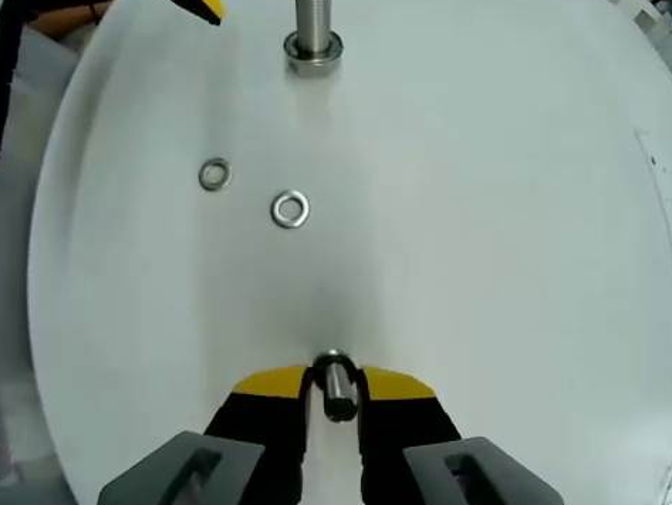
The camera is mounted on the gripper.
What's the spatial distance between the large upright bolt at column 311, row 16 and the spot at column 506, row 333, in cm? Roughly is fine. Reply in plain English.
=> Somewhere around 20 centimeters.
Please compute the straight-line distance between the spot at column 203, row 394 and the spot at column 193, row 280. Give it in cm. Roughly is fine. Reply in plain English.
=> About 6 centimeters, straight-line.
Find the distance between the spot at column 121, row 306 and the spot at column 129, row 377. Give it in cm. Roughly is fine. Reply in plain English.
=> They're about 4 centimeters apart.
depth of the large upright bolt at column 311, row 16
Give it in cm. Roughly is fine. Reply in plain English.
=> Estimated at 12 centimeters.
